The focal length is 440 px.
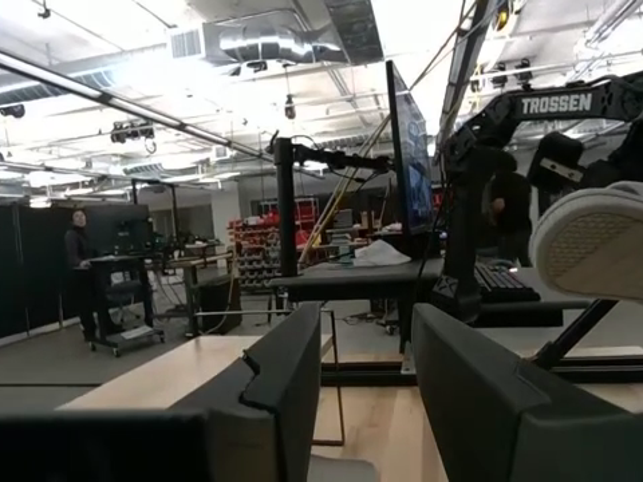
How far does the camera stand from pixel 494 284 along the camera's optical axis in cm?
102.7

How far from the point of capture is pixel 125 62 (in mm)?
3622

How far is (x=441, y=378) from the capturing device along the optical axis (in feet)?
0.276

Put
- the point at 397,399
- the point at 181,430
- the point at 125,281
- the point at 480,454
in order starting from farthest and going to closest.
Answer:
1. the point at 125,281
2. the point at 397,399
3. the point at 480,454
4. the point at 181,430

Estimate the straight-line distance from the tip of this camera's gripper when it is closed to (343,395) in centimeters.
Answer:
59.1

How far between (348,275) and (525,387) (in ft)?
3.253

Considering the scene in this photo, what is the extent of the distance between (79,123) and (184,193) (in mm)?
1371

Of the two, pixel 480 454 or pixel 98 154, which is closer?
pixel 480 454

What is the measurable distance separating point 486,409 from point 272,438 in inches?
1.33

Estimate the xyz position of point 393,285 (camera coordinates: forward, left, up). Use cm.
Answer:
(98.6, -16.3, -10.2)

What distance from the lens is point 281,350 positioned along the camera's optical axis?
7.8cm

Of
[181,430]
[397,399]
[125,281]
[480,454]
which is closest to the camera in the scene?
[181,430]

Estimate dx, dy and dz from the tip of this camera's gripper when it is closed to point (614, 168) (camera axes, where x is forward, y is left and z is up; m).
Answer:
(0.274, -0.251, 0.086)

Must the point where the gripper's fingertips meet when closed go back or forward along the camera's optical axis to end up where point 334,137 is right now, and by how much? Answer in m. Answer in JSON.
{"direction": "forward", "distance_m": 4.757}

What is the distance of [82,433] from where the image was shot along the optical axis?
36 millimetres

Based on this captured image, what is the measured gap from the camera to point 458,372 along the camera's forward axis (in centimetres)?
7.6

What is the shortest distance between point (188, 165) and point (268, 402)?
5352mm

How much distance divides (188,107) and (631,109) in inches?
193.80

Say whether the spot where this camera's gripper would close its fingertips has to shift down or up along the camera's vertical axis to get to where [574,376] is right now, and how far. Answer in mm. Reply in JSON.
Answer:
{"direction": "down", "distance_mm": 180}

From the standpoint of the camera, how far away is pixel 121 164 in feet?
16.658

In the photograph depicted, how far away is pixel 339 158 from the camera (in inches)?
45.76

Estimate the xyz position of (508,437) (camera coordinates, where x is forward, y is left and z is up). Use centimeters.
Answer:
(6.0, -2.7, -2.8)

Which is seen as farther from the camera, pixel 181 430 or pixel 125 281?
pixel 125 281

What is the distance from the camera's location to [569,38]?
12.853 feet

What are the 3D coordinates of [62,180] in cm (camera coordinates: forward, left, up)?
(498.8, 297.0, 69.8)

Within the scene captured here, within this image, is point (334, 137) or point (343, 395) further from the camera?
point (334, 137)

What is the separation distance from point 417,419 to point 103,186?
5319mm
